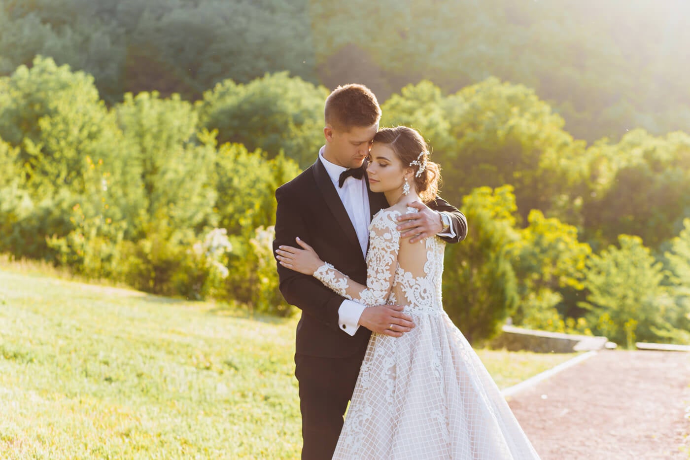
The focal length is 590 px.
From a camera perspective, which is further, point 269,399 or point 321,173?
point 269,399

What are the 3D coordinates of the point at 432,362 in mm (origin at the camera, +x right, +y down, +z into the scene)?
(357, 537, 2408)

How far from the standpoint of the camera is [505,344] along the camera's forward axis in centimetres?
1198

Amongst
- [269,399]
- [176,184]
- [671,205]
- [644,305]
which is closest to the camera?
[269,399]

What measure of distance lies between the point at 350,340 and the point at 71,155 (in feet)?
64.9

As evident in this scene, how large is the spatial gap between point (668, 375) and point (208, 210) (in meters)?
16.3

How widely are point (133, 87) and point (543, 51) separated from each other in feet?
85.5

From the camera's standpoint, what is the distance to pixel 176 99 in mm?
26969

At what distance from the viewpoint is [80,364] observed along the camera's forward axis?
5.70 m

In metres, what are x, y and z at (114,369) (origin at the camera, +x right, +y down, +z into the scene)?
(-2.25, 1.35, 5.78)

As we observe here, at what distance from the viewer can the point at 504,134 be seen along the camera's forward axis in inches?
1273

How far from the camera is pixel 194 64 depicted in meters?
34.9

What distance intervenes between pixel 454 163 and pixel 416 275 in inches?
1209

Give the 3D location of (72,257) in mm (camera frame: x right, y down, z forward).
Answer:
(-5872, 585, 12781)

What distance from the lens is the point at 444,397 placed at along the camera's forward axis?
2383 millimetres

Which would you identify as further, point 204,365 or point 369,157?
point 204,365

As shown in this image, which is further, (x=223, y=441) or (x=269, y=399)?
(x=269, y=399)

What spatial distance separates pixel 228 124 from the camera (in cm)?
3312

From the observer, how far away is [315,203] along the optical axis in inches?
101

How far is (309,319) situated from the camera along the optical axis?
8.68 ft

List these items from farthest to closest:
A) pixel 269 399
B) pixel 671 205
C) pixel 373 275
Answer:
pixel 671 205
pixel 269 399
pixel 373 275

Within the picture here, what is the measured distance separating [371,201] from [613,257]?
53.8ft

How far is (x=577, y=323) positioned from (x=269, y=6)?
87.8 ft
